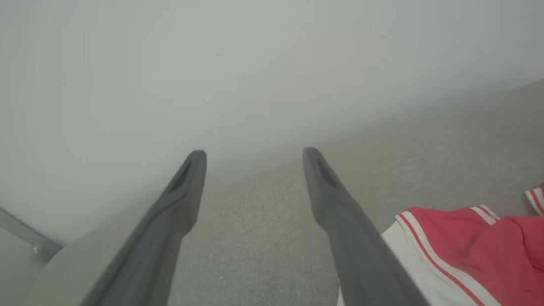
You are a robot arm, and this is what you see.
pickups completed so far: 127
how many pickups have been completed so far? 127 pickups
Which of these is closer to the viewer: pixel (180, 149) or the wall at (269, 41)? That's the wall at (269, 41).
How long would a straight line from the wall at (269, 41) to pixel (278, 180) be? About 231 mm.
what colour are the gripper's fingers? they're dark grey.
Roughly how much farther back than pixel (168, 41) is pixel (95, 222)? 201 mm farther.
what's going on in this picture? a gripper with two dark fingers is held open over a grey fabric surface by a pale wall, with a red and white piece of cloth lying off to the right.
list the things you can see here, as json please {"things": ["gripper fingers", "red and white cloth item", "grey fabric surface", "pale wall", "metal bar"]}
